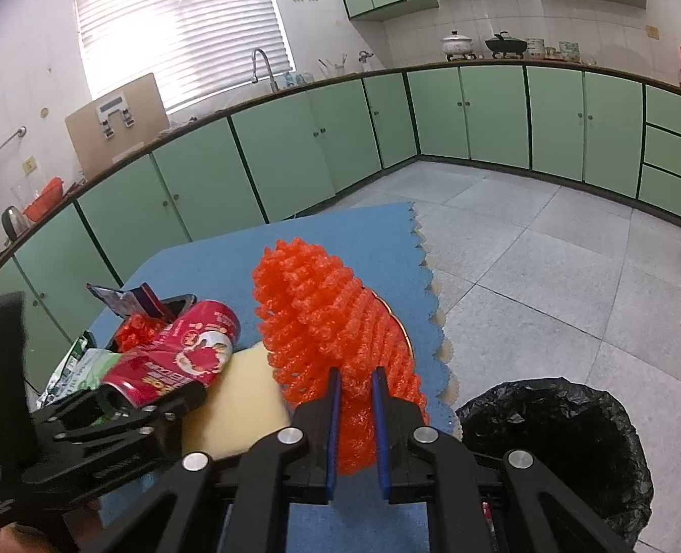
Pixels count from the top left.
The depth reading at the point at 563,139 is 1.35 m.
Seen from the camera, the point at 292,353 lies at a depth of 0.13 m.
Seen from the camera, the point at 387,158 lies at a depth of 2.14 m.
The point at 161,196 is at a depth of 1.32 m.
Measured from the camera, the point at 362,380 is 0.11 m away.
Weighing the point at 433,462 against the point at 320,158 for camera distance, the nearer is the point at 433,462.
